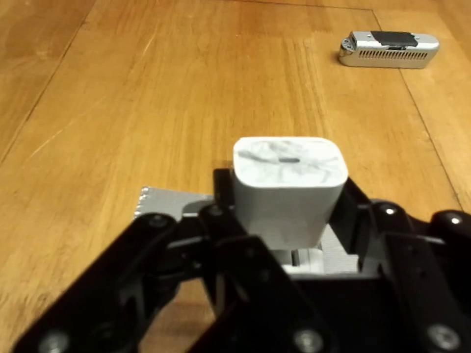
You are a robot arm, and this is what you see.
true length of the small silver gadget	9cm
the small silver gadget range from camera	32cm
